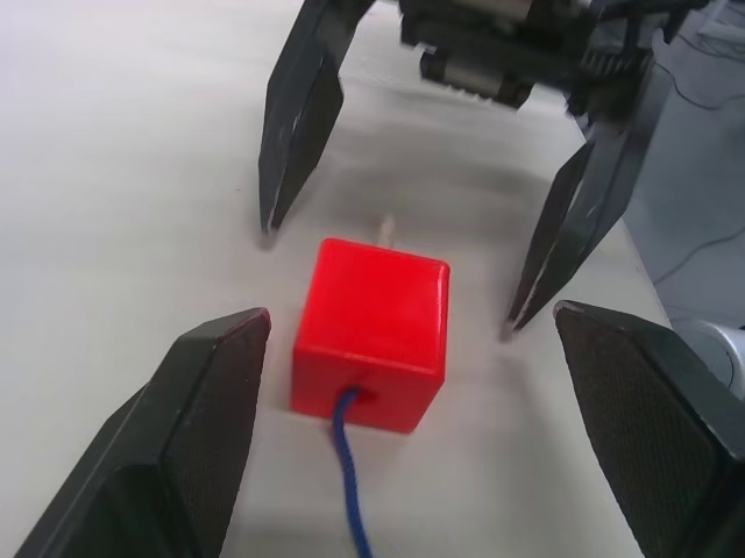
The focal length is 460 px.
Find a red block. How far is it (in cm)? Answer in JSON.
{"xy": [374, 326], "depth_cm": 9.1}
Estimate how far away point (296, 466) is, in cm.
9.5
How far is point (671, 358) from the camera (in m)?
0.07
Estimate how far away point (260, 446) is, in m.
0.10
